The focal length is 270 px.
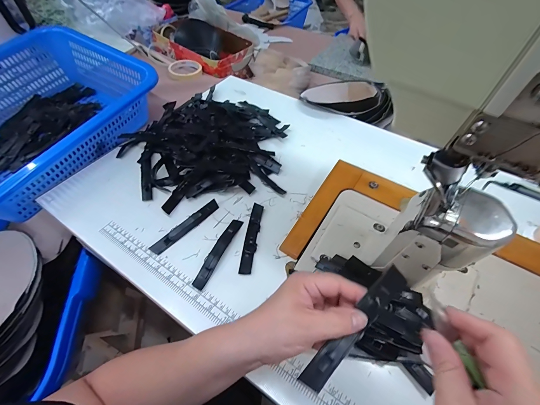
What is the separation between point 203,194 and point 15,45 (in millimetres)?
551

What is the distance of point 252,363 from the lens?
0.236 metres

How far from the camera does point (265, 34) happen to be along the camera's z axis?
109.7 cm

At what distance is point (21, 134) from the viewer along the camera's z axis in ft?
1.881

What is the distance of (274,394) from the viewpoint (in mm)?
292

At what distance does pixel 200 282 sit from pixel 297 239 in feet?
0.505

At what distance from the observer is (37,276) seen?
0.467 m

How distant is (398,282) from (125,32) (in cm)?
104.3

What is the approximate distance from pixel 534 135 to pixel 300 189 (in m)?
0.362

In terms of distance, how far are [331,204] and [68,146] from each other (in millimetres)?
455

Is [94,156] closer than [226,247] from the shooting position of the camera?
No

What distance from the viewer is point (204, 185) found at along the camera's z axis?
46.8cm

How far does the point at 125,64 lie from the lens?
786mm

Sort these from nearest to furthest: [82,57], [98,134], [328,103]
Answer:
1. [98,134]
2. [328,103]
3. [82,57]

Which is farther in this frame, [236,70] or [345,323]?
[236,70]

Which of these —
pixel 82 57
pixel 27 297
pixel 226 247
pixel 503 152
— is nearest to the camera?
pixel 503 152

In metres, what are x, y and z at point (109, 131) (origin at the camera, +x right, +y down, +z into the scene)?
(-0.325, -0.144, 0.543)

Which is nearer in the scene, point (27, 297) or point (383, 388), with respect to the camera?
point (383, 388)

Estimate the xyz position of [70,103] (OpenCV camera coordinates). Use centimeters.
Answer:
(-48.1, -23.8, 64.8)

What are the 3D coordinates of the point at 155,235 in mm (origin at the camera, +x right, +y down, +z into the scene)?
(-180, 51, 420)

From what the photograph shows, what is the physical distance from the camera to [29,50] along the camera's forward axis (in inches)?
23.69

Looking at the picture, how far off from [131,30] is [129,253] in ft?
2.700

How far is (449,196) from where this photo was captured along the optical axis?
20.9 cm
